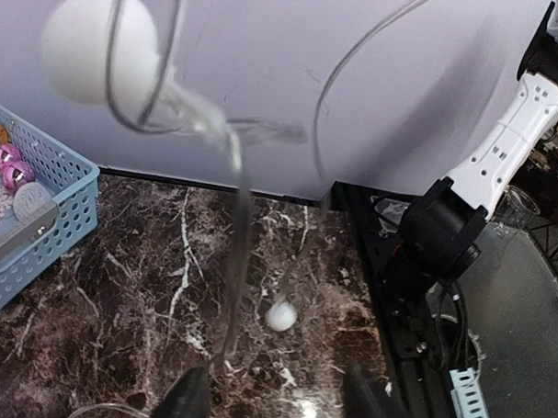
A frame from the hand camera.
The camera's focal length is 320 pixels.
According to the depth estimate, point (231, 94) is 423 mm from the camera.
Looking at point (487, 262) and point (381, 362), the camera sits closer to point (381, 362).
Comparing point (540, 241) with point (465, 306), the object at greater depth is point (540, 241).
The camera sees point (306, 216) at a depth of 443 mm.
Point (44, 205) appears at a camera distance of 224 mm.
